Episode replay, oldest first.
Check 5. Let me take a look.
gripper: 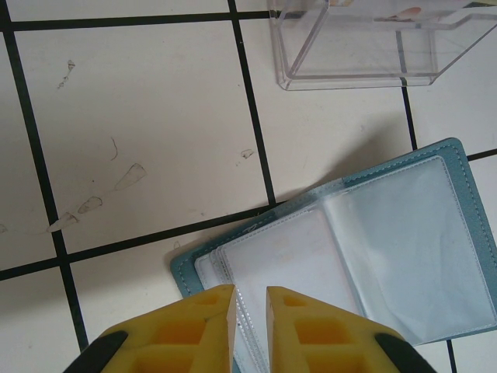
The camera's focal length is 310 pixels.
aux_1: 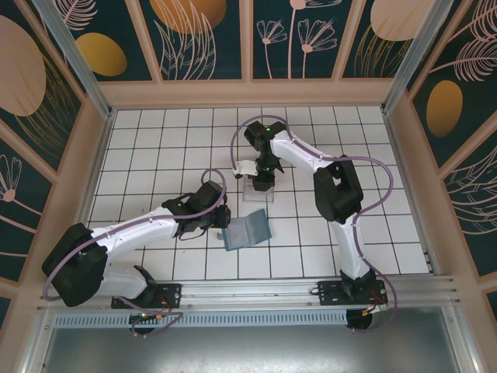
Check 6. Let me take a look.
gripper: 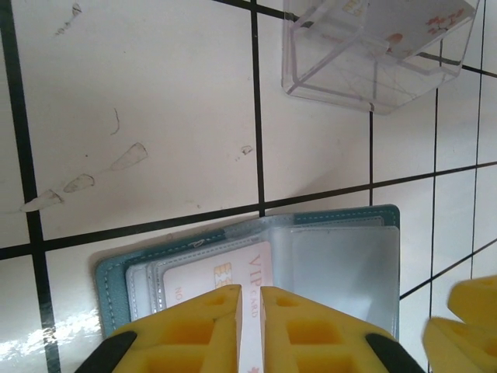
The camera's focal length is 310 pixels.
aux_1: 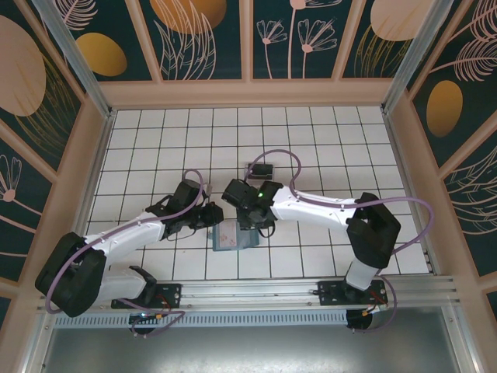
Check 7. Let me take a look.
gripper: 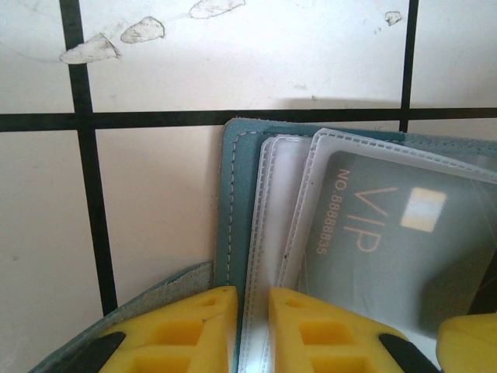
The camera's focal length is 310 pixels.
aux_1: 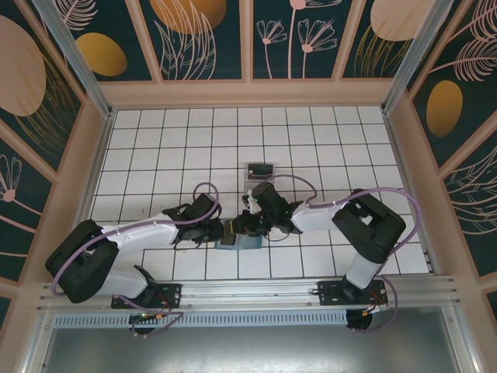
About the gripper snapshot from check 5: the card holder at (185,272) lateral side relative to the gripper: Left.
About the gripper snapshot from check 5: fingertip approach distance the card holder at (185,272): 41 millimeters.
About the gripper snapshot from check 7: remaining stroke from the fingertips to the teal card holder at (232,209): 8 millimeters.
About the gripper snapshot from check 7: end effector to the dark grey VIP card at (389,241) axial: 17 millimeters.
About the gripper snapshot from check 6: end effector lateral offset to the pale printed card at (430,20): Right by 100 millimeters.
